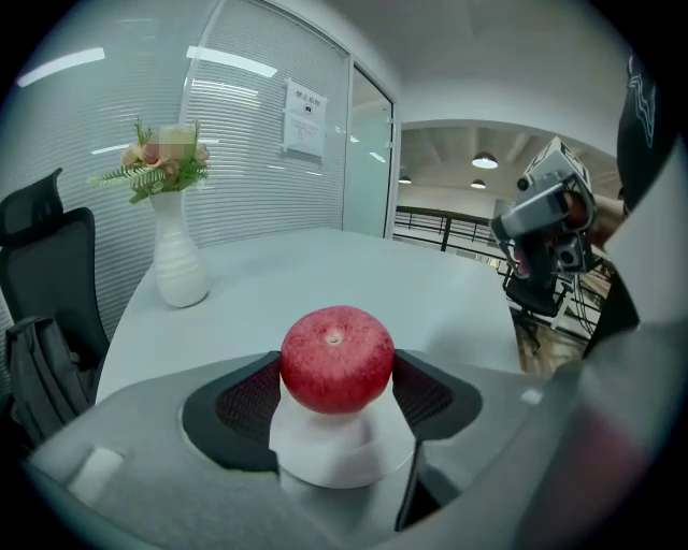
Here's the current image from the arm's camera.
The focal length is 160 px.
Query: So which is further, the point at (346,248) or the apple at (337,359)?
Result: the point at (346,248)
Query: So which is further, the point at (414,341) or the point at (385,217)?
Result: the point at (385,217)
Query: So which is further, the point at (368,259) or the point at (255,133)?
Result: the point at (255,133)
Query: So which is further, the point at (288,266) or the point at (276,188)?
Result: the point at (276,188)
